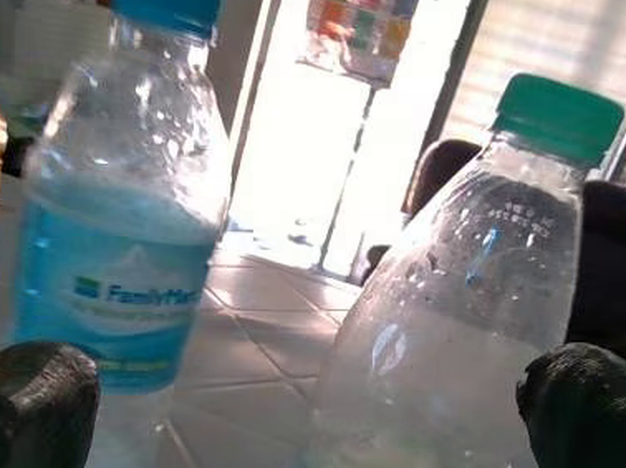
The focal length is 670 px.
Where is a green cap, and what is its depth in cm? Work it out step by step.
Location: (572, 123)
Opposite edges: (500, 98), (614, 138)
Apparent span = √((614 − 500)² + (138 − 98)²) = 121 px
Physical span ≈ 2.9 cm
Depth = focal length × physical span ÷ apparent span = 670 × 2.9 ÷ 121 = 16.1 cm
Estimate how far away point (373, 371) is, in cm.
18.1
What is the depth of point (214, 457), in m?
0.37
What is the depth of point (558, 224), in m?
0.17
